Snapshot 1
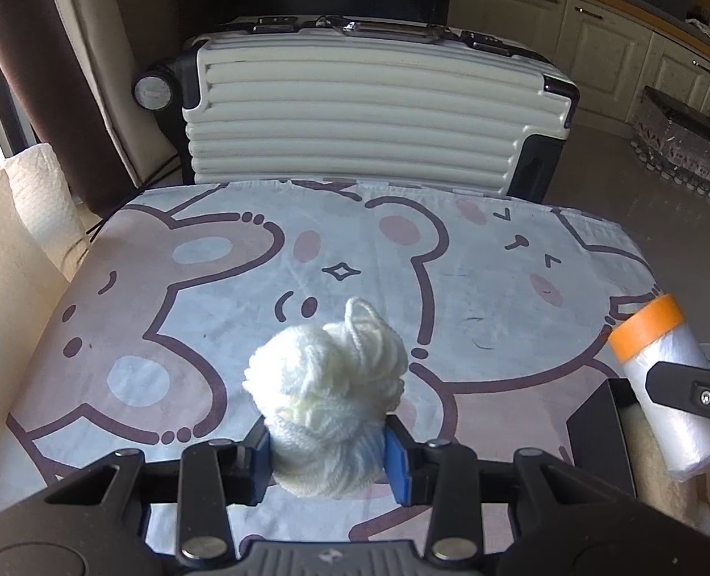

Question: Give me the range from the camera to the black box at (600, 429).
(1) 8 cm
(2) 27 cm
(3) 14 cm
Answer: 2

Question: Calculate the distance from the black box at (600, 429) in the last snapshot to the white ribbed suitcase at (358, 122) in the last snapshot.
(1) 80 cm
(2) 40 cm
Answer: 2

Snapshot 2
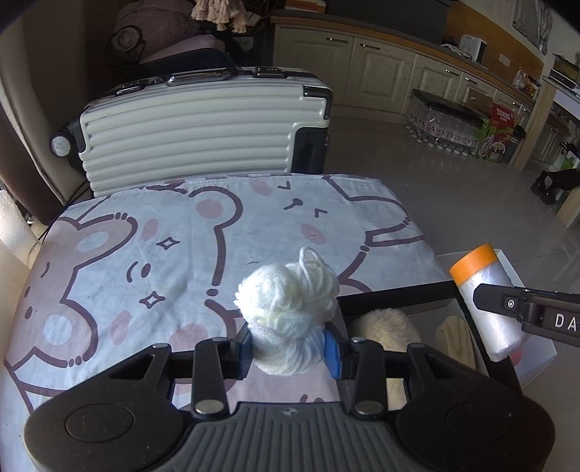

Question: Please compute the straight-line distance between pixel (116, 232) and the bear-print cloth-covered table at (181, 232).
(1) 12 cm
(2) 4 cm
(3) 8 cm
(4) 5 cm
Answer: 1

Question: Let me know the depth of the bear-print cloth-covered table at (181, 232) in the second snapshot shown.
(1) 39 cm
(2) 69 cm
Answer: 1

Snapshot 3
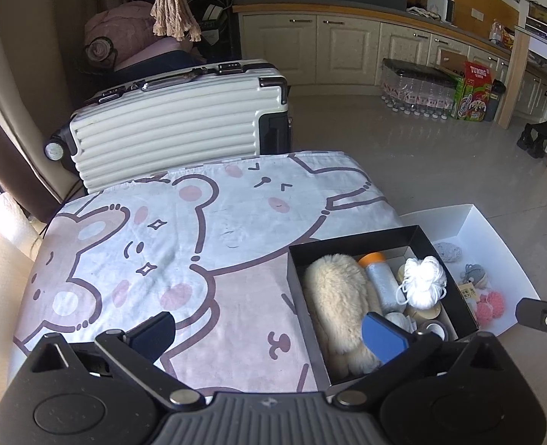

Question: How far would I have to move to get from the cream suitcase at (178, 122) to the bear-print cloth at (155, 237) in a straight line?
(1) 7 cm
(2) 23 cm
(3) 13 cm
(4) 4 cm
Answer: 2

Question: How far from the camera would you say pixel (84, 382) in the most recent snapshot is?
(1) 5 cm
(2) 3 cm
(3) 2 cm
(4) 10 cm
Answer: 1

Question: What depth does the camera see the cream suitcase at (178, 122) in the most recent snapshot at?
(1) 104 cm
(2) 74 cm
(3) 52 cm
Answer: 3

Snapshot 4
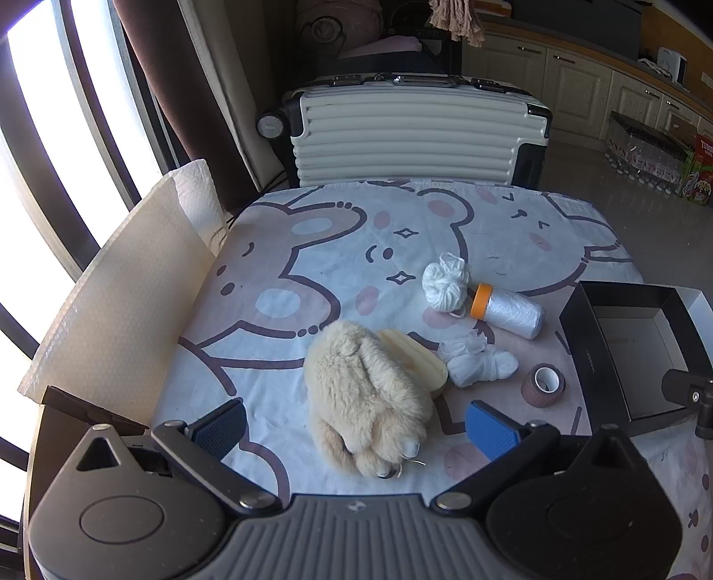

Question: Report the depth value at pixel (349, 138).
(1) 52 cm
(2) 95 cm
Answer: 1

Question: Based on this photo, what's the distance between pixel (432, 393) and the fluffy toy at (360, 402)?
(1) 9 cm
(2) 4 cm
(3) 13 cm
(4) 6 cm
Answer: 1

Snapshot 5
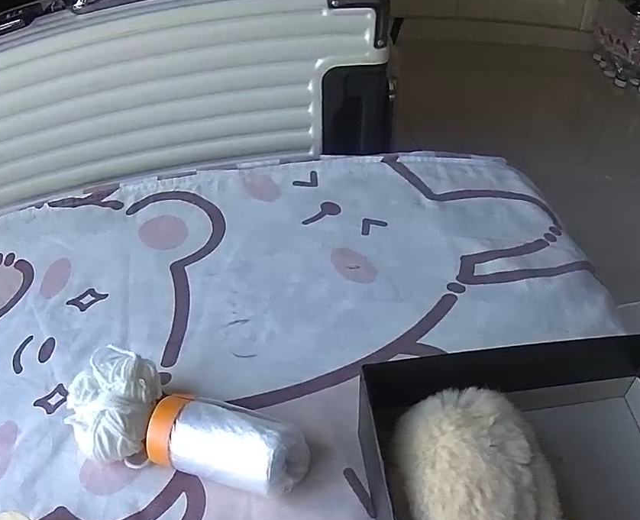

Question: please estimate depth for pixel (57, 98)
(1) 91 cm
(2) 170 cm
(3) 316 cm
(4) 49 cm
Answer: 4

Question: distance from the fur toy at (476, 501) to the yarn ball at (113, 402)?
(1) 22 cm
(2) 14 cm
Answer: 1

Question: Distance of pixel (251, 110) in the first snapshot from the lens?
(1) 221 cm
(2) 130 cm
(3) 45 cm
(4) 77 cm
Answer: 3

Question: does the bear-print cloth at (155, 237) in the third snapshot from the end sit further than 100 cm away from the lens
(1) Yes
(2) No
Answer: 2

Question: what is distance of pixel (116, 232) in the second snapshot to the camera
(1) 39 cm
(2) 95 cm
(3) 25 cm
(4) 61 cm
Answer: 1

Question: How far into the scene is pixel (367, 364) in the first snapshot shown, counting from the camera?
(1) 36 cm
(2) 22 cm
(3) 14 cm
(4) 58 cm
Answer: 3

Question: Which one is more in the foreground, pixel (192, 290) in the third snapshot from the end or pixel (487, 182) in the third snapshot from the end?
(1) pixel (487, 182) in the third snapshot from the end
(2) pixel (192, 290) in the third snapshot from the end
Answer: 2

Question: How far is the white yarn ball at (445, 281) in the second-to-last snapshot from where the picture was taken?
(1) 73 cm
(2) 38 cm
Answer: 2

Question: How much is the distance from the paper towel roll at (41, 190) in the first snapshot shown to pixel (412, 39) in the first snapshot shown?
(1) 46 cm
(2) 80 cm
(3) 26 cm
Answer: 1

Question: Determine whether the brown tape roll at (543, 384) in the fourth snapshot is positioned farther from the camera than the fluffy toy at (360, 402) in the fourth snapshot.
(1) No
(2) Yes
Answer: 2

